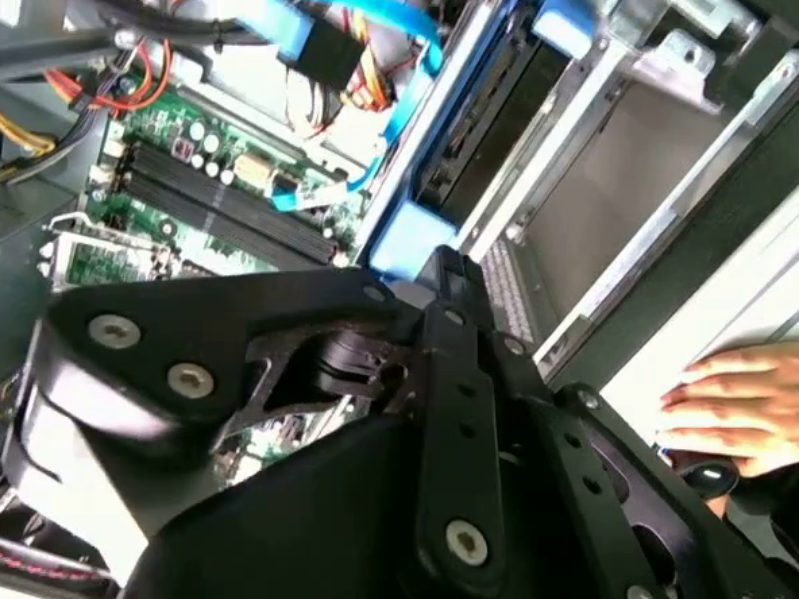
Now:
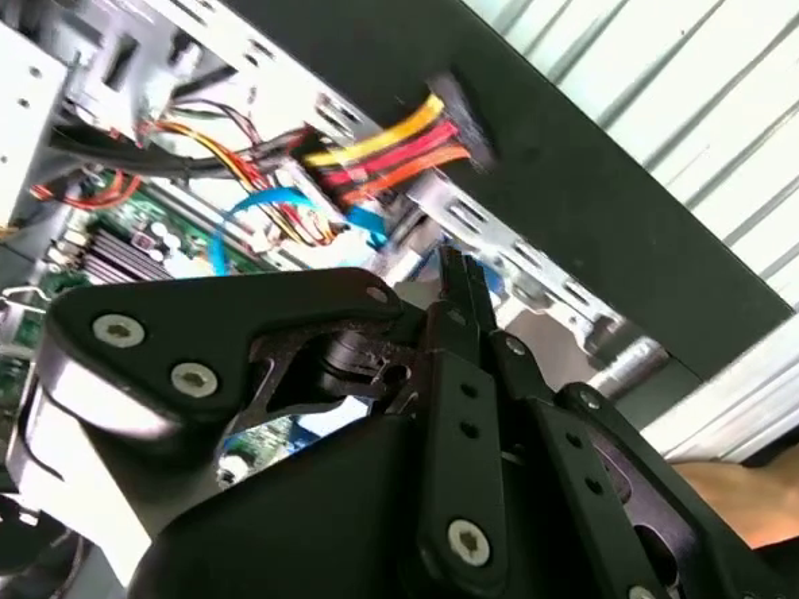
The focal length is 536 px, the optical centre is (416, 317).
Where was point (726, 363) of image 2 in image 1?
out of view
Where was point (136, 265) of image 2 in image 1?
[177, 177]
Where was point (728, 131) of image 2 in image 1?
out of view
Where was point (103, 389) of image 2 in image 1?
on the gripper
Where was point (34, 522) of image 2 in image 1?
hidden
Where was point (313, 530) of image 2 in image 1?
on the gripper
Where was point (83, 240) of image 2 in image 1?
[122, 152]
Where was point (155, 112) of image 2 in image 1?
out of view
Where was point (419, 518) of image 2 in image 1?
on the gripper
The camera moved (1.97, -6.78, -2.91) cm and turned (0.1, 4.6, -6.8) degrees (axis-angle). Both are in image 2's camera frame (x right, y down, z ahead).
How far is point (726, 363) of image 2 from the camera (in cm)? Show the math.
In image 1: out of view, so can't triangulate
Estimated depth ~ 18.1 cm
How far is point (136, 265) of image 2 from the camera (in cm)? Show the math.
In image 1: (177, 177)
Lens distortion: small
Corrected for the turn = (177, 177) rotated by (-0.1, -4.6, 6.8) degrees = (143, 142)
Shift in y = 142 - 265 = -123 px
Pixels from centre = 142 - 317 = -175 px
Depth = (focal length * move down - pixels from centre * move ahead) / shift = (536 * (-6.78) - (-175) * (-2.91)) / (-123) = (-3634.08 - 509.25) / (-123) = -4143.33 / (-123) = 33.7 cm
